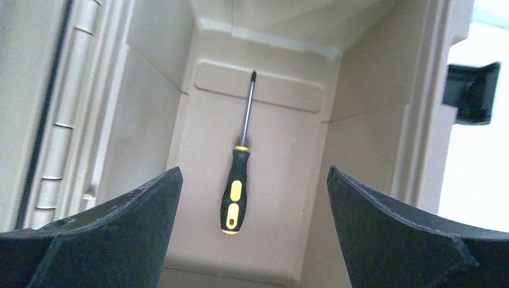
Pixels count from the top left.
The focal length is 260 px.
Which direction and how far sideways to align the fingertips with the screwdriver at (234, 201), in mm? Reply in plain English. Estimate: 24 mm left.
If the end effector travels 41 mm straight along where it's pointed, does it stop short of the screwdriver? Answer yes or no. Yes
